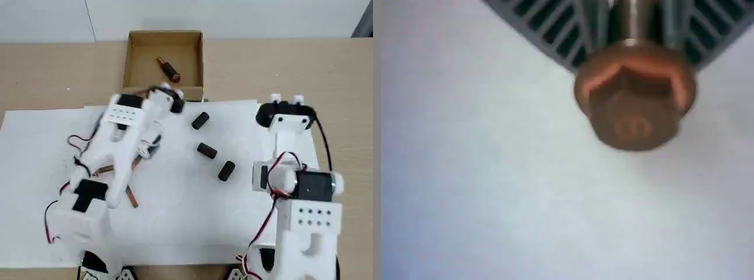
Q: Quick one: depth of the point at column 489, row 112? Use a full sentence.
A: From the look of it, the point at column 489, row 112 is 13.8 cm from the camera.
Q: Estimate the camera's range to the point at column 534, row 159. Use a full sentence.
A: The camera sees the point at column 534, row 159 at a depth of 15.4 cm.
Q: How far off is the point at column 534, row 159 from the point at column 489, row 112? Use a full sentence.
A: The 3D distance between the point at column 489, row 112 and the point at column 534, row 159 comes to 3.7 cm.
